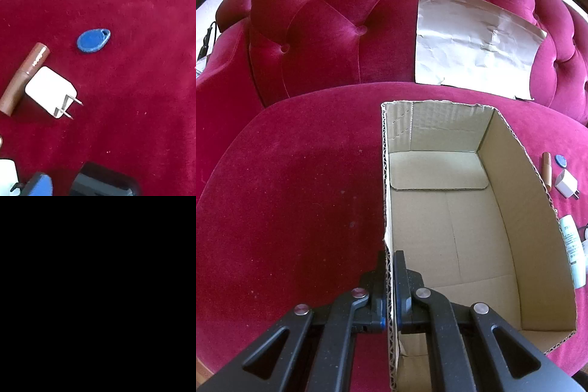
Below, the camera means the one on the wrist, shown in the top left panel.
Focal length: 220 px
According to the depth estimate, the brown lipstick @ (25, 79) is 18.9 cm from the camera.
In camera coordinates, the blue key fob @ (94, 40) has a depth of 20.2 cm.
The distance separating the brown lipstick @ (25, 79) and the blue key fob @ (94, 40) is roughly 7.4 cm.
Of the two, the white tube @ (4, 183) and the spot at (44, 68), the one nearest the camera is the white tube @ (4, 183).
